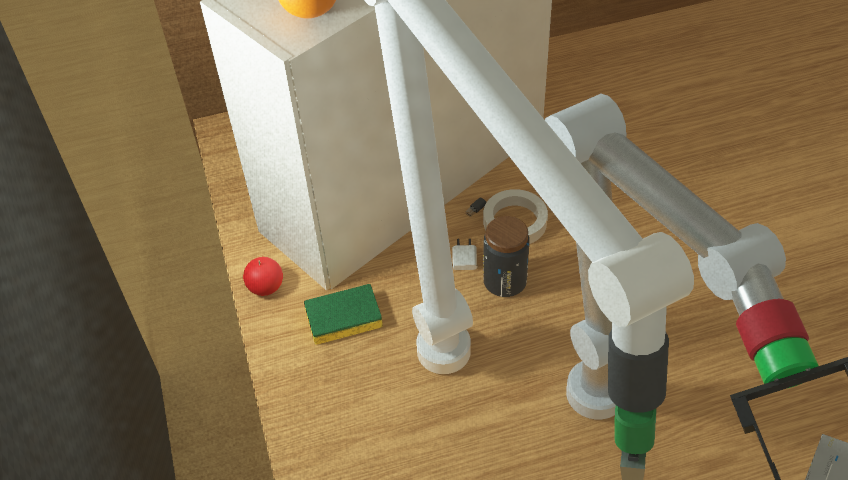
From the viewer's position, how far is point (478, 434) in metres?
1.42

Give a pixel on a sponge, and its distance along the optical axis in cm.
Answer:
[343, 314], 153.6 cm

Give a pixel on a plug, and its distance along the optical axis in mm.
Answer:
(464, 256), 1618 mm

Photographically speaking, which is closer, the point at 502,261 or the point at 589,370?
the point at 589,370

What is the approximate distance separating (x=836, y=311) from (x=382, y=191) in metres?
0.73

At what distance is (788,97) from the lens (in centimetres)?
185.3

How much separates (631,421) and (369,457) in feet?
1.85

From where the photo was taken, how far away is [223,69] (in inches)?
55.09

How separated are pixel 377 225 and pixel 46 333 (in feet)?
1.72

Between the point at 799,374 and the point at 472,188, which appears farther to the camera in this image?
the point at 472,188

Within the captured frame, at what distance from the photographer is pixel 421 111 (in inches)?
46.47

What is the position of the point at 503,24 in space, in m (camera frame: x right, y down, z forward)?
(0.123, -0.334, 1.536)

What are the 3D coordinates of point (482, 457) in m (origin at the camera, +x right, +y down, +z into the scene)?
(0.083, 0.307, 1.399)

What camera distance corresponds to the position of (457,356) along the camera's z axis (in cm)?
146.8

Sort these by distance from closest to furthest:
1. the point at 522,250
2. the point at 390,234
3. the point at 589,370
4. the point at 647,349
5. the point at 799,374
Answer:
the point at 647,349 < the point at 799,374 < the point at 589,370 < the point at 522,250 < the point at 390,234

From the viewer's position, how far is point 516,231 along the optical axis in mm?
1501

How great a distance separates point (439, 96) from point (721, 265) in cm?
56.9

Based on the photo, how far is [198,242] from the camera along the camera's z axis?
272.3 cm

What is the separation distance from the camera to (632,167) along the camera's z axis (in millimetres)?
1131
